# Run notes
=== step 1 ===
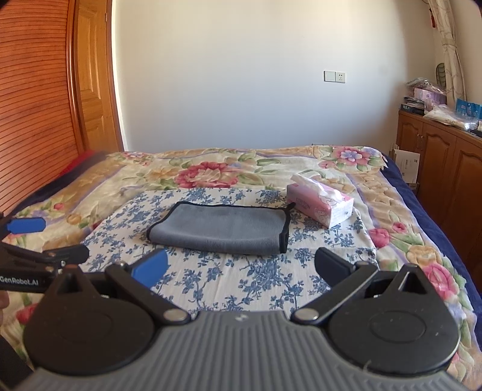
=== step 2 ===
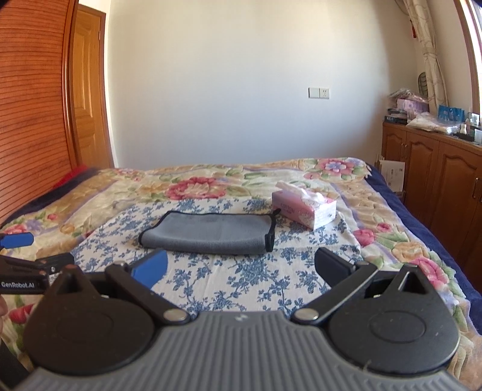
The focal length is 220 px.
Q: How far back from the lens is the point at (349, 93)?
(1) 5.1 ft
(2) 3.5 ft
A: (1) 5.1 ft
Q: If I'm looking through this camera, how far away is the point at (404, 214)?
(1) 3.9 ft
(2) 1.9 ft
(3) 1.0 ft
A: (2) 1.9 ft
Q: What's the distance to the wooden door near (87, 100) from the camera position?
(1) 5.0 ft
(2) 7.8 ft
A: (1) 5.0 ft
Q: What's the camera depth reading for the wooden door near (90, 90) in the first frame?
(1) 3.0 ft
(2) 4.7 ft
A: (2) 4.7 ft
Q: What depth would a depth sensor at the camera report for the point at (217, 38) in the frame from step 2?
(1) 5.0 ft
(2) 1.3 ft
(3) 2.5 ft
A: (1) 5.0 ft
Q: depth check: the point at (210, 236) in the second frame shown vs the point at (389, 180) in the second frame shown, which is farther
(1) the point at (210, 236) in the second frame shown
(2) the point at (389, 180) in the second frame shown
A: (2) the point at (389, 180) in the second frame shown
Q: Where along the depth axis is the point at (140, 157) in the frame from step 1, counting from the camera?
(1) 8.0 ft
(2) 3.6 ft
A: (2) 3.6 ft
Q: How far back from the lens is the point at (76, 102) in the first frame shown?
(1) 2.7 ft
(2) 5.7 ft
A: (1) 2.7 ft
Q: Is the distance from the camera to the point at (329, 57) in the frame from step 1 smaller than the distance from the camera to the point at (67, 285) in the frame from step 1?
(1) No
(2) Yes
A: (1) No
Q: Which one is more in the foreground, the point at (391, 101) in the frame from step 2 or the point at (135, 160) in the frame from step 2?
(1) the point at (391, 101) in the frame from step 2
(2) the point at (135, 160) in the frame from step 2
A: (1) the point at (391, 101) in the frame from step 2
